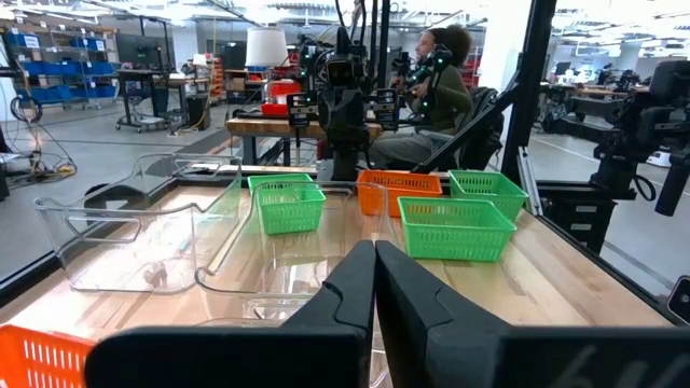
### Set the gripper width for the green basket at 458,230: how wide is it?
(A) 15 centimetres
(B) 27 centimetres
(A)

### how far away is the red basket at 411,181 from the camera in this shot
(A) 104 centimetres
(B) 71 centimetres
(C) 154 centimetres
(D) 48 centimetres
(B)

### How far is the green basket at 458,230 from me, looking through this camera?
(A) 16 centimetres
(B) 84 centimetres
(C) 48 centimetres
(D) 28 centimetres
(C)

